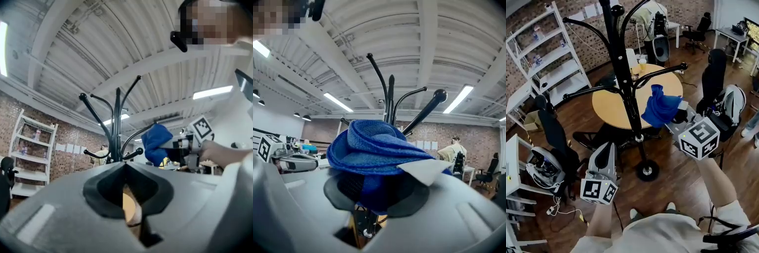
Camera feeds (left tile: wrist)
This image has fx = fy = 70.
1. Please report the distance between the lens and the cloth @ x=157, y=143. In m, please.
0.200
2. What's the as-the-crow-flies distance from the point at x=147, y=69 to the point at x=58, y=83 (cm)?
210.5
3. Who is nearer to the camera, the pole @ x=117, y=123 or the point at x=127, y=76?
pole @ x=117, y=123
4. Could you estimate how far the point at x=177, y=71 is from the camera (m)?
1.213
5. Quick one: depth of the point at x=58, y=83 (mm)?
1296
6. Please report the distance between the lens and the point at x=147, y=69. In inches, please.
41.3
